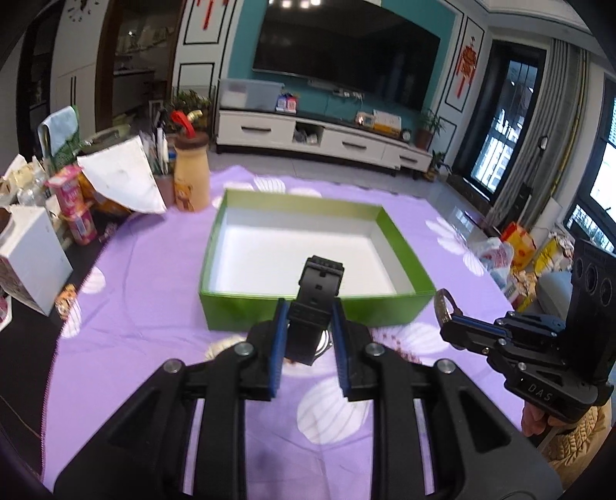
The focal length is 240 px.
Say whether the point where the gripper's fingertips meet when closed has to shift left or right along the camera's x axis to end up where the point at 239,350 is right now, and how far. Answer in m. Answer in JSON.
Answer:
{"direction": "left", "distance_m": 0.024}

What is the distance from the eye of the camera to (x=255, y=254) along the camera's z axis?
35.5 cm

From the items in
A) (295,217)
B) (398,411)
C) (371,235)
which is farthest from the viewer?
(371,235)

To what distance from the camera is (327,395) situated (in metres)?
0.21

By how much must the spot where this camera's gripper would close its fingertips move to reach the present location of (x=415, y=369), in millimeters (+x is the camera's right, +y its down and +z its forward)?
(38, 10, -61)

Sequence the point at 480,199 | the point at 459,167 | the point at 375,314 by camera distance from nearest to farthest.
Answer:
the point at 375,314
the point at 480,199
the point at 459,167

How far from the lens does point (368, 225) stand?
439 mm

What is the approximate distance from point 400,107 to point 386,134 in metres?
0.41

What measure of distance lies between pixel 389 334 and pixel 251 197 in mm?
291

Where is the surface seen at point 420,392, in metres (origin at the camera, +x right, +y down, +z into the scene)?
(0.038, 0.050, 0.062)

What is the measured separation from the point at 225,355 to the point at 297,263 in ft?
0.95

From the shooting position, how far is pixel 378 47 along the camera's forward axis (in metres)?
1.51

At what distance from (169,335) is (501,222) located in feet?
8.43

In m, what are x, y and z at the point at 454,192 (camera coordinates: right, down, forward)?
(1.792, -0.629, 2.450)

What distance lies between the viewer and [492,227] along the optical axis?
5.753 ft

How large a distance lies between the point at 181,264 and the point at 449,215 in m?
2.17

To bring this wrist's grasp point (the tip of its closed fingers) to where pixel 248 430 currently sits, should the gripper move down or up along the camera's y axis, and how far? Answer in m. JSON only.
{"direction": "down", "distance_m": 0.144}

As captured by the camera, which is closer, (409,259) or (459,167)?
(409,259)

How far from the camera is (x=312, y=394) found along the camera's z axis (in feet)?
0.70

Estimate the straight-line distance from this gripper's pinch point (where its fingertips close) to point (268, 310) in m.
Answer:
0.11

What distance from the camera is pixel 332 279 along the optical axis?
0.383 ft

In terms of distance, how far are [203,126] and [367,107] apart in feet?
4.95

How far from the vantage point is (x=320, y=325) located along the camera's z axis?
0.11 m

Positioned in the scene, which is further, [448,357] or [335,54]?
[335,54]

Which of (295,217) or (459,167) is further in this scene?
(459,167)

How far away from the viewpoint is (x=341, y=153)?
192.9cm

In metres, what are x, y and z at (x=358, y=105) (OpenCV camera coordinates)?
(0.484, -1.314, 1.936)
